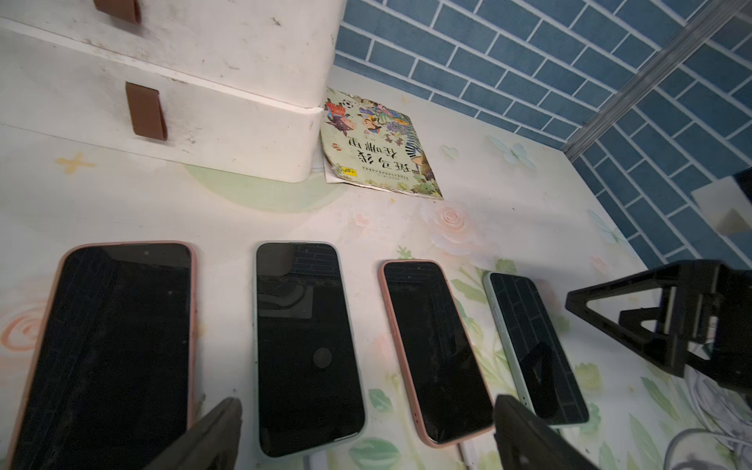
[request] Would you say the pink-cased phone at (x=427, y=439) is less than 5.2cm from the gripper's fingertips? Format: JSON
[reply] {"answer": false}
